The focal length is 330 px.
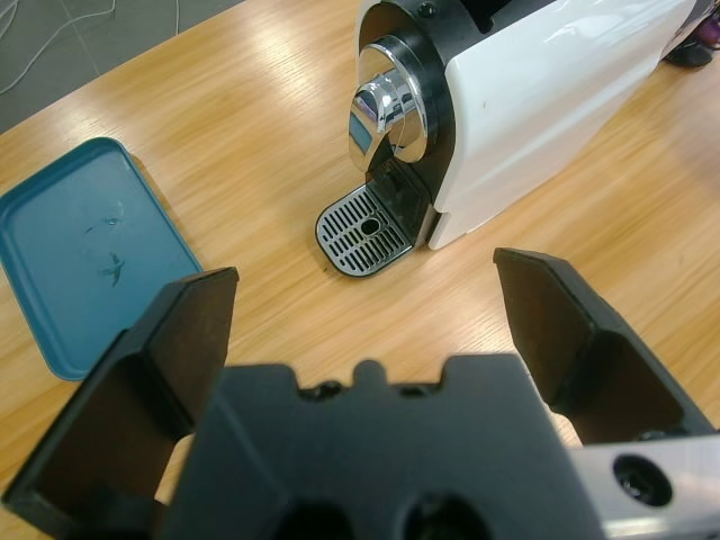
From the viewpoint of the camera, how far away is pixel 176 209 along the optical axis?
1.187 feet

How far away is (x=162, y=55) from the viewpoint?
1.341 ft

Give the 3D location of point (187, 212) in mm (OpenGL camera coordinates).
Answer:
(-195, 86, -361)

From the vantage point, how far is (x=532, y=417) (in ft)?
0.159

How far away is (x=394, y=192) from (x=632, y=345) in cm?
24.4

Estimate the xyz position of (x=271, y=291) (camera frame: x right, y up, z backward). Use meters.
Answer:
(-0.098, 0.000, -0.341)

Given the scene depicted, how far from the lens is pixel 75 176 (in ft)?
1.207

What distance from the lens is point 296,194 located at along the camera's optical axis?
1.201 ft

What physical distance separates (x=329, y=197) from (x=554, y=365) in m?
0.317

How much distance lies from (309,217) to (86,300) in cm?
24.3

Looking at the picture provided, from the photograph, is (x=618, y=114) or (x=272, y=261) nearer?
(x=272, y=261)

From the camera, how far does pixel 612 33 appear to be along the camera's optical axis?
0.172 meters

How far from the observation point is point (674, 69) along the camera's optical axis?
1.328 feet

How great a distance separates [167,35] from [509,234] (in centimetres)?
163.4

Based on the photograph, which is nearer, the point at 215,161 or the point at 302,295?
the point at 302,295

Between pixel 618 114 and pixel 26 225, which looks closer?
pixel 26 225

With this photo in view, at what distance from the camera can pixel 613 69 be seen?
7.70 inches
